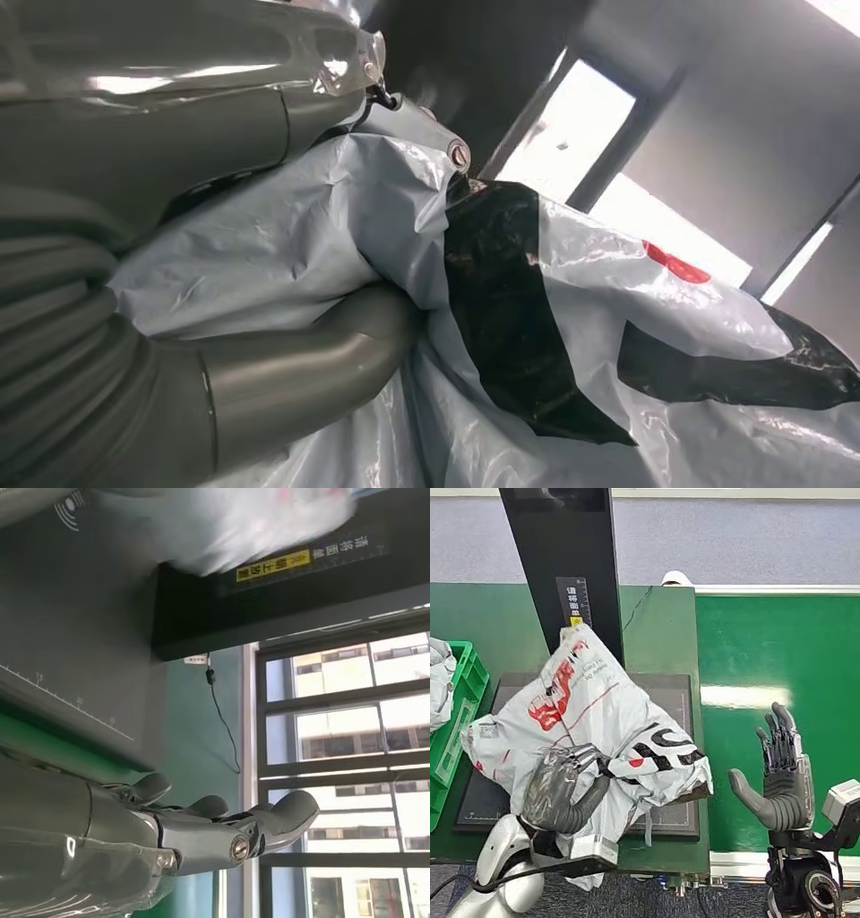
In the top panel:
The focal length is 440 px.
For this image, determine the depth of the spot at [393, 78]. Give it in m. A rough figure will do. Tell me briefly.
The spot at [393, 78] sits 0.35m from the camera.
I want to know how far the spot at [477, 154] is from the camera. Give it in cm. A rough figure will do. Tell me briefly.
In camera coordinates, the spot at [477, 154] has a depth of 35cm.
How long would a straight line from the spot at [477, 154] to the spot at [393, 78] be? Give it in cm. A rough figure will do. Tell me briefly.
Taking depth into account, the spot at [477, 154] and the spot at [393, 78] are 9cm apart.
